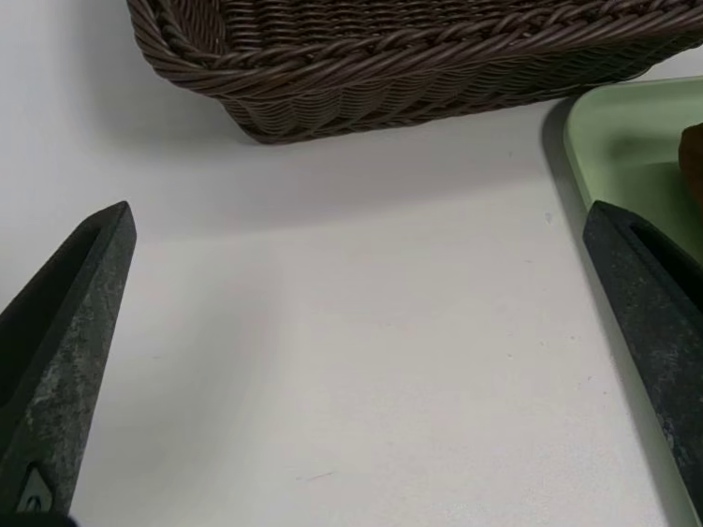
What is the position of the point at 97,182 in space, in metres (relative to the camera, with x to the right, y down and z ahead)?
(-0.133, -0.042, 0.305)

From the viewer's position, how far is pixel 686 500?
0.268m

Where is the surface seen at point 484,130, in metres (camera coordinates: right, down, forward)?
(0.072, -0.073, 0.332)

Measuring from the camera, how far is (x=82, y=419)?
8.9cm

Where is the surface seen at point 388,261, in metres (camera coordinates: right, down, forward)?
(0.018, -0.001, 0.299)

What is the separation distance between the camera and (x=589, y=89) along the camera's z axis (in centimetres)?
33.9

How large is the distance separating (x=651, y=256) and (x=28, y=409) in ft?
0.317

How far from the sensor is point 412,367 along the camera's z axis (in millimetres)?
280

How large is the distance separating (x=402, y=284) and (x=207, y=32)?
0.163m

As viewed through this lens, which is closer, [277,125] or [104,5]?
[277,125]

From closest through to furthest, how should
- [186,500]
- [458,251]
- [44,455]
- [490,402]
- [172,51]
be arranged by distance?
[44,455], [172,51], [186,500], [490,402], [458,251]

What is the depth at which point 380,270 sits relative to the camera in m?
0.297

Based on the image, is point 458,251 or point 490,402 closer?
point 490,402

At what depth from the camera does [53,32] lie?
13.41 inches

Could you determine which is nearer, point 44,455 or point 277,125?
point 44,455

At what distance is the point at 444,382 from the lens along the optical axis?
0.279m

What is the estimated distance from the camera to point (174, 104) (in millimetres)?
326

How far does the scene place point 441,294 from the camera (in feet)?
0.967

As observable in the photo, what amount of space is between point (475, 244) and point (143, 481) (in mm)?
189

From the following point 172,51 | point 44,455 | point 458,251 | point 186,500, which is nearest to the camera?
point 44,455

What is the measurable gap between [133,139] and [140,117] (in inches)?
0.58

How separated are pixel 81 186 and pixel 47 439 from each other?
0.841 feet

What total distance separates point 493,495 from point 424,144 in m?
0.175
